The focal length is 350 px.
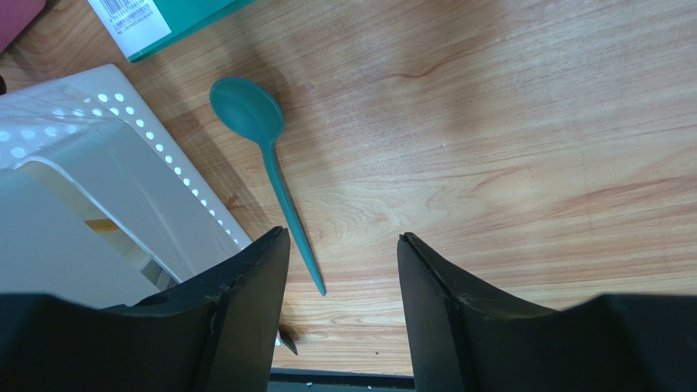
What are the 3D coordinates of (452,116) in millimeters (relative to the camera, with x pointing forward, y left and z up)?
(174, -54, 39)

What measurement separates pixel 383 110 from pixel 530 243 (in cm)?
11.3

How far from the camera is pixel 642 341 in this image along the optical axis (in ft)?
0.103

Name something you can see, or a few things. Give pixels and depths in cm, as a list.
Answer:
- teal spoon [270, 163]: 21.5 cm

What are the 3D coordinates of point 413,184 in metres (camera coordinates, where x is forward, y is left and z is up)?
(0.202, -0.040, 0.006)

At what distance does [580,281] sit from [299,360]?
0.265 meters

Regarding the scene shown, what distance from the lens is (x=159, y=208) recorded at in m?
0.175

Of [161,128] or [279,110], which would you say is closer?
[279,110]

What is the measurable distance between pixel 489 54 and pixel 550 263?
126 millimetres

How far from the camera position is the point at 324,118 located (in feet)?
0.642

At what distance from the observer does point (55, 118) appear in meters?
0.174

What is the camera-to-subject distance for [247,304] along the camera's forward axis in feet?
0.295

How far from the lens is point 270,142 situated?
0.208 meters

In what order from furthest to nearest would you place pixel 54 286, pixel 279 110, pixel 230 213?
1. pixel 230 213
2. pixel 279 110
3. pixel 54 286

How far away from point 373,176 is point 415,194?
0.027m

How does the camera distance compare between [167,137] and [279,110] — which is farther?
[167,137]

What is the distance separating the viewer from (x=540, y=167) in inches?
6.86

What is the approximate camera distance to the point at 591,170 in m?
0.167
